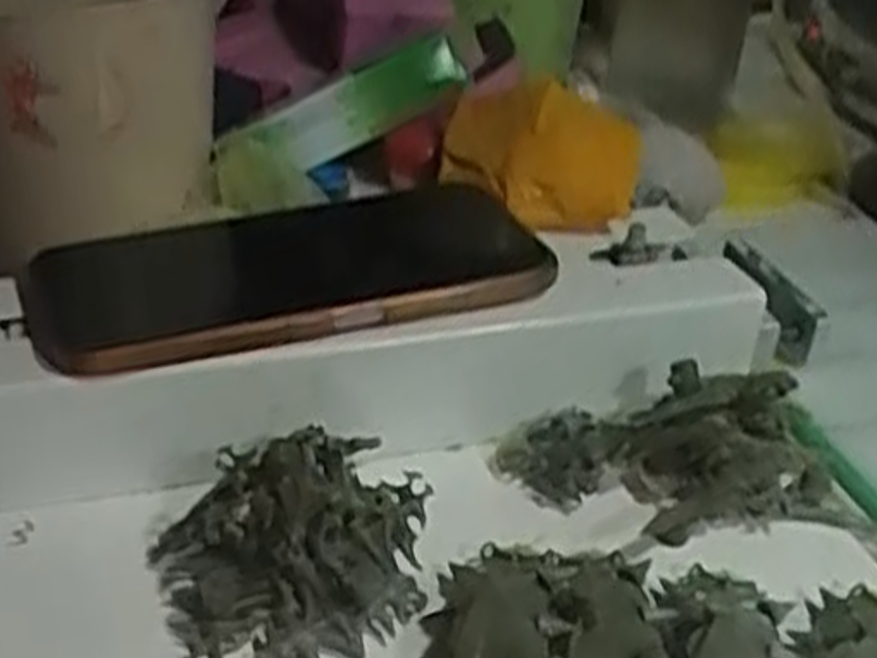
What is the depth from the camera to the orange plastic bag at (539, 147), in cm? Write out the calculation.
Opposite edges: (441, 155), (640, 155)
Physical span across the view ≈ 7.2 cm
Span in the image = 640 − 441 = 199 px
Focal length ≈ 1220 px
Depth = focal length × physical span / span in the image = 1220 × 7.2 / 199 = 44.1 cm
